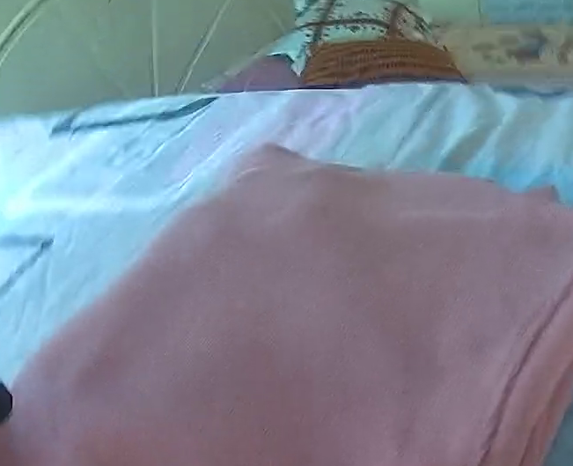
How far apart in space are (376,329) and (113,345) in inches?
4.80

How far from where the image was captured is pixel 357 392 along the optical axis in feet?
0.78

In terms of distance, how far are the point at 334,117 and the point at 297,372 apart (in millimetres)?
350

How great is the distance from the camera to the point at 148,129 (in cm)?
69.7

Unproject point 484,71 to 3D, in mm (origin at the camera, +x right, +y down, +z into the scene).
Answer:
(460, -401, 1510)

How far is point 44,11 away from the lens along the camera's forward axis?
143.9 cm

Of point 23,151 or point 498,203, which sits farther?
point 23,151

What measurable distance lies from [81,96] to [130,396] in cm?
142.9

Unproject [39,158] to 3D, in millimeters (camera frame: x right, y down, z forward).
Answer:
(-295, -96, 740)

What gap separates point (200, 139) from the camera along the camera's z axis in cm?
61.4

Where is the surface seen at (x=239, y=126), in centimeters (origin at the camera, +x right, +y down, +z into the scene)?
(-4.6, -10.1, 61.7)

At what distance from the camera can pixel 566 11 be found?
7.188 ft

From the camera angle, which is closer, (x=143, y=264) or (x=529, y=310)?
(x=529, y=310)

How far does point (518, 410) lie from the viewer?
0.21 metres

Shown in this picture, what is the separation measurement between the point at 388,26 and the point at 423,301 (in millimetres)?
1604

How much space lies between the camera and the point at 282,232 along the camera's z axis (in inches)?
12.95

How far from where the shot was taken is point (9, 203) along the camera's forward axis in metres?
0.64

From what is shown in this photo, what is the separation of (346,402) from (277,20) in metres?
2.15

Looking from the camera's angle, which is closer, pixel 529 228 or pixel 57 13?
pixel 529 228

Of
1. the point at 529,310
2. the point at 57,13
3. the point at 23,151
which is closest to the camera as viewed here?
the point at 529,310

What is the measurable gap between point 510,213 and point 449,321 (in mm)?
86

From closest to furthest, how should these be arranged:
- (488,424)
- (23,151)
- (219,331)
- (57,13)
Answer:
(488,424) → (219,331) → (23,151) → (57,13)

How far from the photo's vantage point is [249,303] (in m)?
0.29
